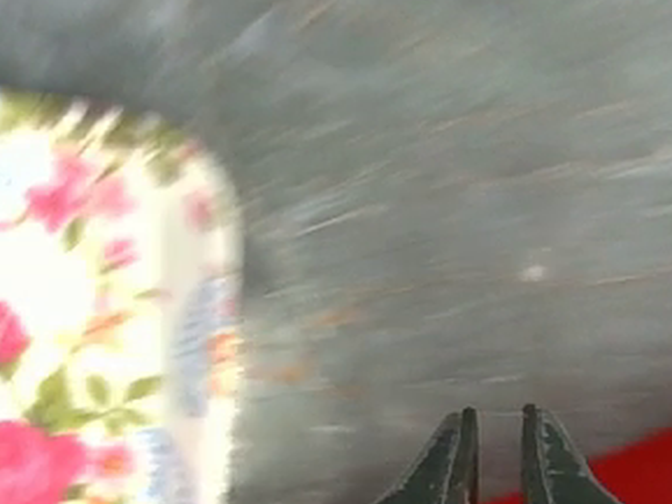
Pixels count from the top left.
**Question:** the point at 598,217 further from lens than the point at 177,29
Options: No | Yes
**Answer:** Yes

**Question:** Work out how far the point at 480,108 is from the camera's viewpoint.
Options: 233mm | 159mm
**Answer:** 233mm

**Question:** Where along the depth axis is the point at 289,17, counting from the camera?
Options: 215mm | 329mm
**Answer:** 215mm

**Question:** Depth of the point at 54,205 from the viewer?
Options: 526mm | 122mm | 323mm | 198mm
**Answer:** 198mm

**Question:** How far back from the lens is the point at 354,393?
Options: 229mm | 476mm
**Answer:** 229mm

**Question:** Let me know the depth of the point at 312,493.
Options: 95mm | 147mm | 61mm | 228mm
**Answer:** 228mm

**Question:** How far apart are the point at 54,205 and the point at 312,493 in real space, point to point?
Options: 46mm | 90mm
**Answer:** 90mm

